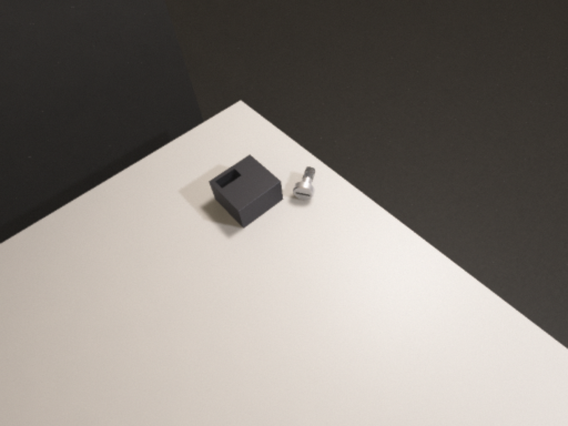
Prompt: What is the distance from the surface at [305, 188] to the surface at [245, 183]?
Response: approx. 0.103 m

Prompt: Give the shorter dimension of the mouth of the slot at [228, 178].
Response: approx. 0.022 m

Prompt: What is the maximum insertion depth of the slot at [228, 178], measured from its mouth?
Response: approx. 0.027 m

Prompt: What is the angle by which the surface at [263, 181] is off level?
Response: approx. 0°

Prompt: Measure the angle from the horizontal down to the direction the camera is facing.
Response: approx. 55°

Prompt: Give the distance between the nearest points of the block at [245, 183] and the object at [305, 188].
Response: approx. 0.019 m

